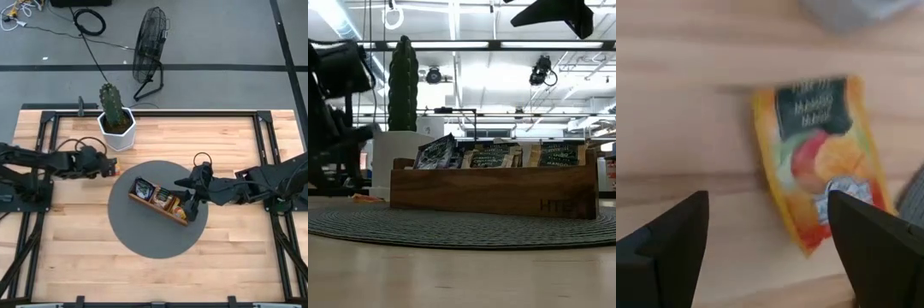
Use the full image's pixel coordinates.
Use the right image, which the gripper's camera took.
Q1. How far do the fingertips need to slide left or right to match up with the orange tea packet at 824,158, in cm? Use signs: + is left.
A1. -2.9

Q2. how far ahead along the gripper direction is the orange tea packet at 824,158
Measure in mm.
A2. 31

